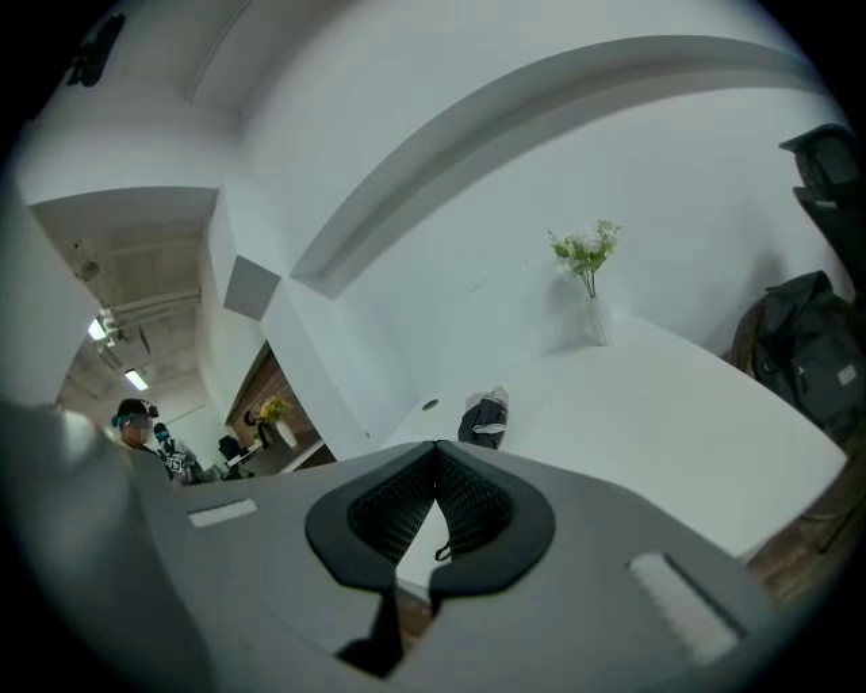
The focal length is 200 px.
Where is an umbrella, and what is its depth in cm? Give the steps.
Pixel: (483, 416)
Edges: (466, 411), (507, 420)
Size in pixels = √((507 − 466)² + (420 − 411)²) = 42 px
Physical size ≈ 7.9 cm
Distance = focal length × physical size ÷ size in pixels = 200 × 7.9 ÷ 42 = 37.6 cm
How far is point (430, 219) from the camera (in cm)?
59.2
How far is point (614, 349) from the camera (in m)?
0.385
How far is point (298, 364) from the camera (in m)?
0.819
